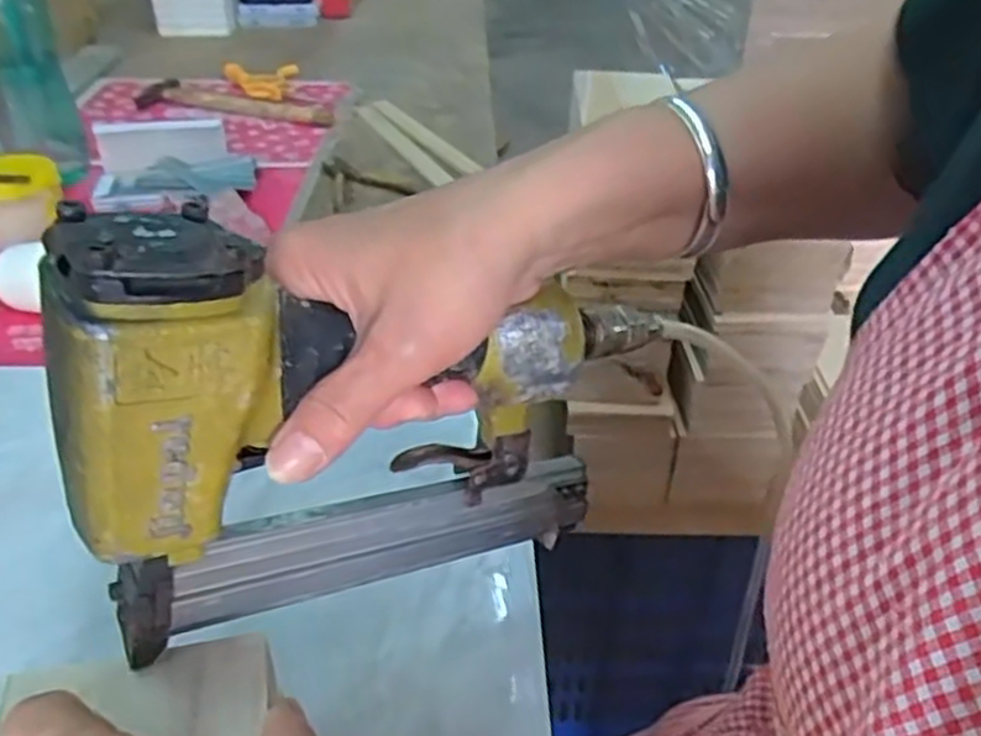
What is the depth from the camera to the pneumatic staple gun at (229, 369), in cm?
32.2
